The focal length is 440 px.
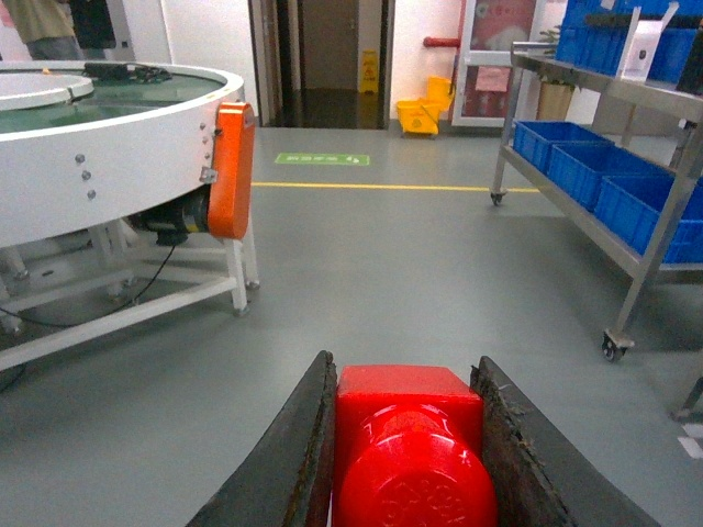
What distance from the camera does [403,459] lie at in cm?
7.3

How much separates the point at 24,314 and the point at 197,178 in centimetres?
106.3

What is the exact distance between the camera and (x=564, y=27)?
89.58 inches

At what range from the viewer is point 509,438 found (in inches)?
2.92

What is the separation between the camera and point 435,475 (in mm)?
71

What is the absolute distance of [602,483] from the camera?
0.07 metres

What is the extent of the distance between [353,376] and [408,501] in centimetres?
3.2

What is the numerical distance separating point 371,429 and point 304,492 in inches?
0.78

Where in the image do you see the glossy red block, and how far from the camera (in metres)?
(410,439), 0.077 metres

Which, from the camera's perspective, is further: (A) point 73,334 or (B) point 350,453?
(A) point 73,334

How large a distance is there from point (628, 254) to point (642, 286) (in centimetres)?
13.2

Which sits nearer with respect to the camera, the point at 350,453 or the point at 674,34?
the point at 350,453

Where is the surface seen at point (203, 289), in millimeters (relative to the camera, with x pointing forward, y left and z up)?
(1688, 584, -57)

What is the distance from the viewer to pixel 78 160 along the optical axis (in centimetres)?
105.6

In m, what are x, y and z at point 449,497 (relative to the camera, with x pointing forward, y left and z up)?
(0.071, -0.015, -0.036)

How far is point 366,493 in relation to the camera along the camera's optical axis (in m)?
0.07

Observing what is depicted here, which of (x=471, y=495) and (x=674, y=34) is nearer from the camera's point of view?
(x=471, y=495)

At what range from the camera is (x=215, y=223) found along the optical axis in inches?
56.08
